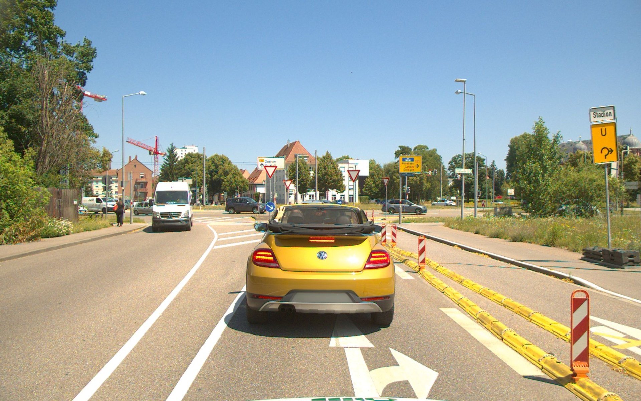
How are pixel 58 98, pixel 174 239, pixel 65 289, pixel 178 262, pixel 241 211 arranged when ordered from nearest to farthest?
pixel 65 289
pixel 178 262
pixel 174 239
pixel 58 98
pixel 241 211

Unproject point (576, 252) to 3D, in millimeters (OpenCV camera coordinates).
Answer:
(6900, 1440, 14855)

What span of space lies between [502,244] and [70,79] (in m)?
25.8

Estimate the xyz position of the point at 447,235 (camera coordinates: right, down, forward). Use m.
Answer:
(5.12, 1.53, 22.60)

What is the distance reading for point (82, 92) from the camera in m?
34.4

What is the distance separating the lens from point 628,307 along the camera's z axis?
314 inches

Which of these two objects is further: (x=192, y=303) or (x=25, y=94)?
(x=25, y=94)

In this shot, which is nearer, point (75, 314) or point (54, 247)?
point (75, 314)

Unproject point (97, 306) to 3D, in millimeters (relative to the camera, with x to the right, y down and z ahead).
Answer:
(-3384, 1549, 7983)

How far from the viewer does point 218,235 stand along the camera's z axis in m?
24.7

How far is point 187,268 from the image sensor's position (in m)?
12.3

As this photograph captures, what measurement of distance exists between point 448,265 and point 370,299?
25.2 ft

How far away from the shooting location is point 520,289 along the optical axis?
9.53 m

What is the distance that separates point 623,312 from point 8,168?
19725 mm

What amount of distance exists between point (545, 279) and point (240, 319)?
23.8 ft

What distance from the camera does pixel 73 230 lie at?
2572 centimetres

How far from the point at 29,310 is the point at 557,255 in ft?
40.2

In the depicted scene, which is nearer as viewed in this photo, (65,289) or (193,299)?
(193,299)

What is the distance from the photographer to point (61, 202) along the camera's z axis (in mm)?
25955

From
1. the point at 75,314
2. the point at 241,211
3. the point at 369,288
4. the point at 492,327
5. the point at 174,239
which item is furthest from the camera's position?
the point at 241,211

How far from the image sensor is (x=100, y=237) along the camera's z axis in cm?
2323

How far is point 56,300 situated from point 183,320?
9.94 ft

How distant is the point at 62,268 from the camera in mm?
12847
